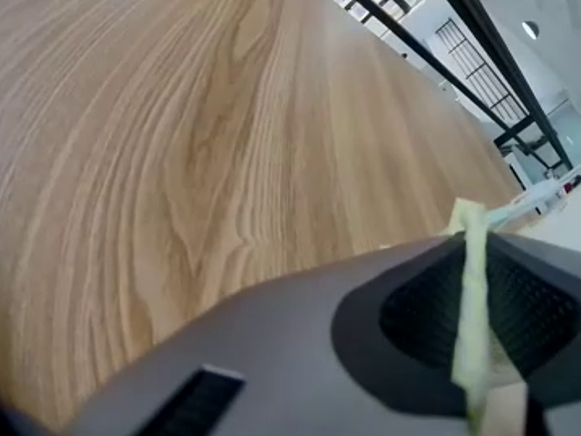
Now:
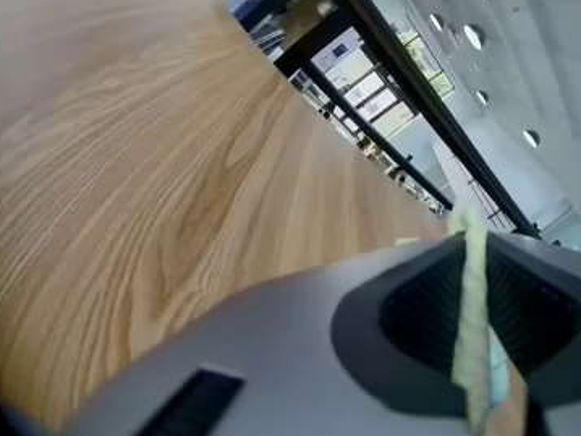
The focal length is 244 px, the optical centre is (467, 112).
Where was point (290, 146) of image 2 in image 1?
[308, 29]
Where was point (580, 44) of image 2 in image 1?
out of view
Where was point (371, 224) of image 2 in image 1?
[413, 111]
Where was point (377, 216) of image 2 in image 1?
[415, 103]
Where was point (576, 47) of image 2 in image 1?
out of view
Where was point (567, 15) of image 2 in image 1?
out of view
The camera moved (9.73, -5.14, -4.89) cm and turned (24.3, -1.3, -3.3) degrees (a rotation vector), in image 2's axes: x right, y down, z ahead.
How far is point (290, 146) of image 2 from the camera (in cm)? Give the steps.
Same point in image 1: (308, 29)
Lens distortion: too large to triangulate
Estimated depth ≈ 35.9 cm
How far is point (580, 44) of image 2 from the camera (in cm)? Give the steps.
Same point in image 1: out of view, so can't triangulate
Estimated depth ≈ 373.6 cm
